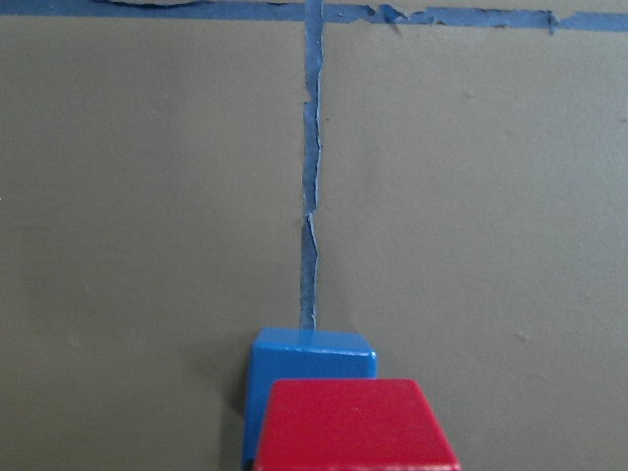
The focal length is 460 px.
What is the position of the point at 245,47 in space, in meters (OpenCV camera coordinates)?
(-0.035, -0.098, 0.235)

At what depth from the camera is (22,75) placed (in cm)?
23.1

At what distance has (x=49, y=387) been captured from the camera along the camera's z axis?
0.731ft

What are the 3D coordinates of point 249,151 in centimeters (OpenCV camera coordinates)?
(-3.3, -4.4, 23.2)

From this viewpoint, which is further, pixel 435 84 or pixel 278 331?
pixel 435 84

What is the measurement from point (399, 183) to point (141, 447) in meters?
0.183

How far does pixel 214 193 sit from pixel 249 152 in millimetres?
28

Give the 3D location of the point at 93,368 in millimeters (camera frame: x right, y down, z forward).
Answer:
(-108, 64, 224)

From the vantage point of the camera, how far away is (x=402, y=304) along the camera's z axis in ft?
0.754

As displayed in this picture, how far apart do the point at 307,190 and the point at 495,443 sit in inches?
6.18

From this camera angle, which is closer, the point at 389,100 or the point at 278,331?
the point at 278,331

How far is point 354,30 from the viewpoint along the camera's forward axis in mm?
237

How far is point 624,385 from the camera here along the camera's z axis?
230mm

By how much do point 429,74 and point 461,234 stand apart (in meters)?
0.085

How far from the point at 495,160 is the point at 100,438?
24.1cm

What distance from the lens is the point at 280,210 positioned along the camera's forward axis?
23.1cm

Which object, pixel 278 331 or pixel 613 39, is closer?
pixel 278 331

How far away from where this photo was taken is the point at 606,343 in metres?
0.231

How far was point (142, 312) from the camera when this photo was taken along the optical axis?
0.226 m

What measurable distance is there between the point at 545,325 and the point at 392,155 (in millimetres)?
116

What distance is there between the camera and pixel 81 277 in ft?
0.743
